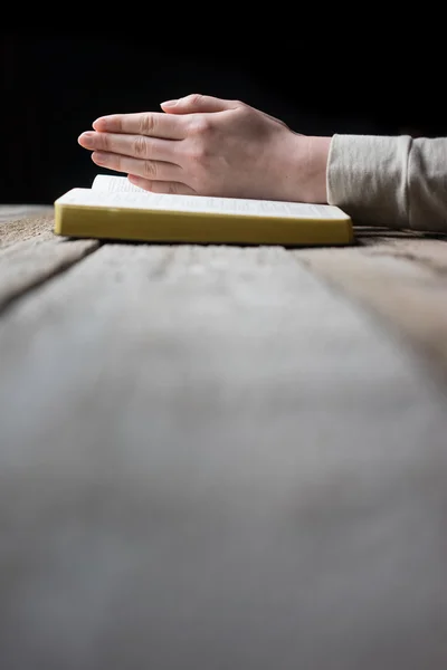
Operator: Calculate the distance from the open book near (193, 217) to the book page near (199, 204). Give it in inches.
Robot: 1.3 inches
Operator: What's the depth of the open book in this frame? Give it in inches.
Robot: 26.1 inches
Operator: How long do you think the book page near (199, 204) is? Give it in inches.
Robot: 8.1 inches
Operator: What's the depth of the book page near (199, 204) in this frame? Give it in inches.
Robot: 27.3 inches
